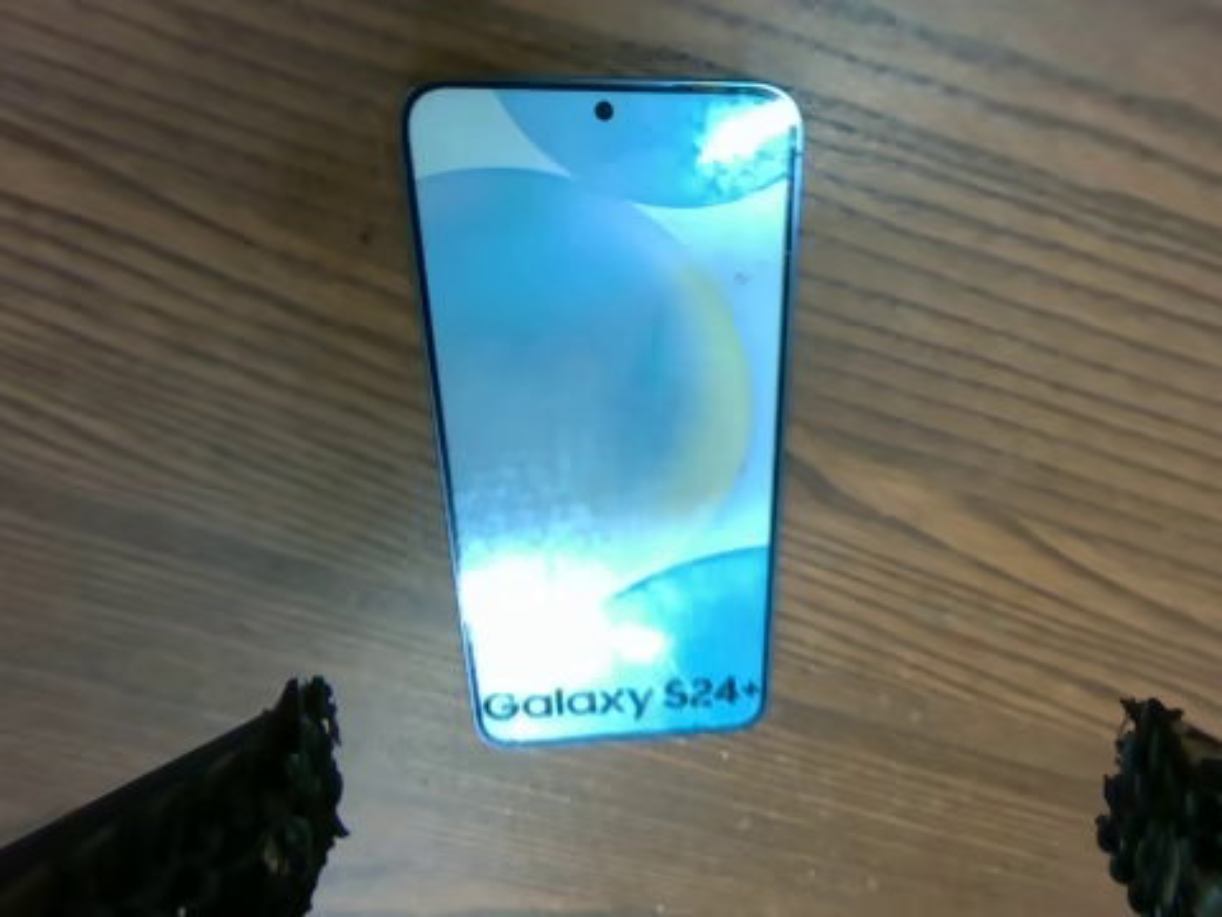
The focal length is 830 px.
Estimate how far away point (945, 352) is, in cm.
19.4
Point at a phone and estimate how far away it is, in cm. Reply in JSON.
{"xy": [607, 192], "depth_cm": 15.9}
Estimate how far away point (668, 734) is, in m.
0.229
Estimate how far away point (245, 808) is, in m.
0.079
